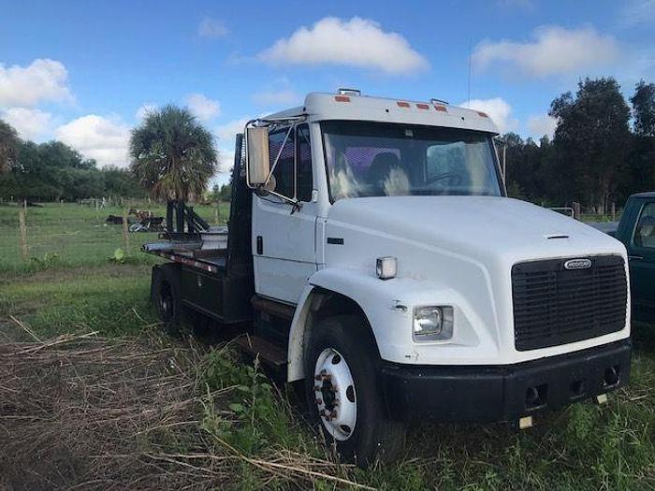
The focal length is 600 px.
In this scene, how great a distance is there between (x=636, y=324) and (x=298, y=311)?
17.4ft

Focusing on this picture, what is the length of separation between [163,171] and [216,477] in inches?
984

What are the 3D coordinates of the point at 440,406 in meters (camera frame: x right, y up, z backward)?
(0.65, -0.93, -3.46)

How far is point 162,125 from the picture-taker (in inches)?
1099

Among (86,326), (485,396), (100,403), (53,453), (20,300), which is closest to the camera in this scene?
(485,396)

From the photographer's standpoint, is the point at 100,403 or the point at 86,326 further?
the point at 86,326

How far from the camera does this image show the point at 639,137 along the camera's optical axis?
3978 centimetres

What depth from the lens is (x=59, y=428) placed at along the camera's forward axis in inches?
175

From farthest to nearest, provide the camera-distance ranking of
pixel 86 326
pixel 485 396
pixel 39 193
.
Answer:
1. pixel 39 193
2. pixel 86 326
3. pixel 485 396

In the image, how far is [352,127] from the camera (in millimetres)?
4781

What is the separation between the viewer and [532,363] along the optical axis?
140 inches

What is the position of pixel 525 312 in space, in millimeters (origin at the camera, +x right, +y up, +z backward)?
(1152, -392, -3502)

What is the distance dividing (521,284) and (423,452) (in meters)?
1.45

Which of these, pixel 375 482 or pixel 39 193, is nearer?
pixel 375 482

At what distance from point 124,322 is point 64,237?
1764cm

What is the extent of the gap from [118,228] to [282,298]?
88.7 ft

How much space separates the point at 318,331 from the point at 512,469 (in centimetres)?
154

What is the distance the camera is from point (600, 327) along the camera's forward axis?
12.7ft

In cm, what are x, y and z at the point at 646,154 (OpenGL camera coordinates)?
(2055, 585, -3881)

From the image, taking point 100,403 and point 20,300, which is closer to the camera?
point 100,403

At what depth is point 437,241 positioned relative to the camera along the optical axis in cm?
378

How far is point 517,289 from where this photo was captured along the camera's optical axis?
3479 millimetres

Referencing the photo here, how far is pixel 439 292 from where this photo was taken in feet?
11.7
